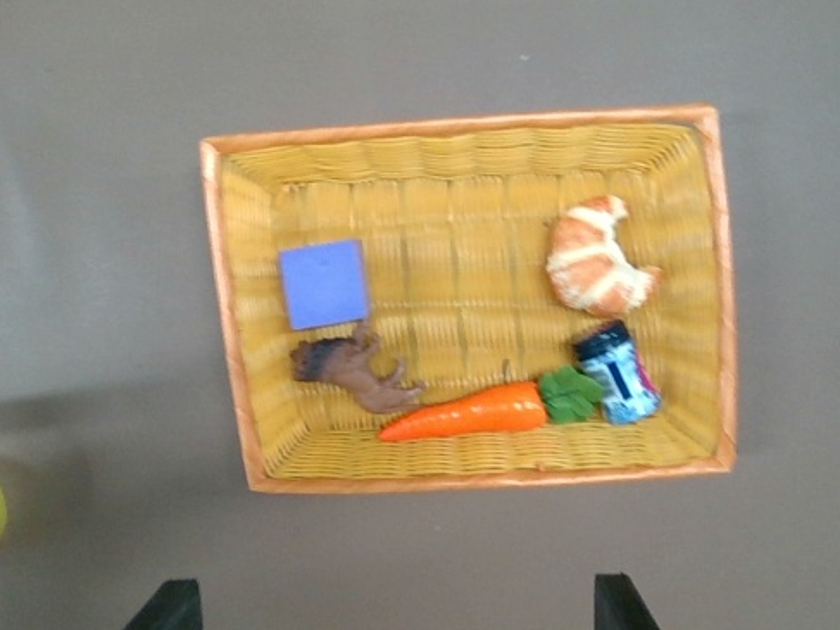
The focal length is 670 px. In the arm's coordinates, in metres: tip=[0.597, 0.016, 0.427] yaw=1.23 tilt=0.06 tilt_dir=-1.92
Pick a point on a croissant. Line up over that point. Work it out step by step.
Croissant: at (592, 275)
Going straight down, the gripper lands at: (459, 355)
Gap right in the picture ≈ 0.107 m
Gap up in the picture ≈ 0.069 m
Picture right, in the arm's axes = (cos(yaw), sin(yaw)) = (cos(1.23), sin(1.23)) = (0.334, 0.942)
Picture up, in the arm's axes = (-sin(yaw), cos(yaw)) = (-0.942, 0.334)
Move = gap right * picture right + gap up * picture up = 0.107 * (0.334, 0.942) + 0.069 * (-0.942, 0.334) = (-0.029, 0.124) m
Target = tip + move = (0.597, 0.016) + (-0.029, 0.124) = (0.568, 0.140) m
Distance to move = sqrt((-0.029)^2 + 0.124^2) = 0.127 m
Already lined up (within 0.02 m)? 0.127 >= 0.02, so no
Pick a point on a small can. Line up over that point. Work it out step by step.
Small can: at (608, 358)
Going straight down, the gripper lands at: (459, 355)
Gap right in the picture ≈ 0.120 m
Gap up in the picture ≈ 0.003 m
Picture right, in the arm's axes = (cos(yaw), sin(yaw)) = (cos(1.23), sin(1.23)) = (0.334, 0.942)
Picture up, in the arm's axes = (-sin(yaw), cos(yaw)) = (-0.942, 0.334)
Move = gap right * picture right + gap up * picture up = 0.120 * (0.334, 0.942) + 0.003 * (-0.942, 0.334) = (0.037, 0.114) m
Target = tip + move = (0.597, 0.016) + (0.037, 0.114) = (0.634, 0.130) m
Distance to move = sqrt(0.037^2 + 0.114^2) = 0.120 m
Already lined up (within 0.02 m)? 0.120 >= 0.02, so no
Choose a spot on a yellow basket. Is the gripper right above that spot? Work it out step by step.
Yellow basket: at (451, 202)
Going straight down, the gripper lands at: (459, 355)
Gap right in the picture ≈ -0.006 m
Gap up in the picture ≈ 0.131 m
Picture right, in the arm's axes = (cos(yaw), sin(yaw)) = (cos(1.23), sin(1.23)) = (0.334, 0.942)
Picture up, in the arm's axes = (-sin(yaw), cos(yaw)) = (-0.942, 0.334)
Move = gap right * picture right + gap up * picture up = -0.006 * (0.334, 0.942) + 0.131 * (-0.942, 0.334) = (-0.125, 0.038) m
Target = tip + move = (0.597, 0.016) + (-0.125, 0.038) = (0.472, 0.054) m
Distance to move = sqrt((-0.125)^2 + 0.038^2) = 0.131 m
Lined up (within 0.02 m)? 0.131 >= 0.02, so no
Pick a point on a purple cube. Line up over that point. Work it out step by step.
Purple cube: at (321, 275)
Going straight down, the gripper lands at: (459, 355)
Gap right in the picture ≈ -0.103 m
Gap up in the picture ≈ 0.072 m
Picture right, in the arm's axes = (cos(yaw), sin(yaw)) = (cos(1.23), sin(1.23)) = (0.334, 0.942)
Picture up, in the arm's axes = (-sin(yaw), cos(yaw)) = (-0.942, 0.334)
Move = gap right * picture right + gap up * picture up = -0.103 * (0.334, 0.942) + 0.072 * (-0.942, 0.334) = (-0.102, -0.073) m
Target = tip + move = (0.597, 0.016) + (-0.102, -0.073) = (0.495, -0.057) m
Distance to move = sqrt((-0.102)^2 + (-0.073)^2) = 0.125 m
Already lined up (within 0.02 m)? 0.125 >= 0.02, so no
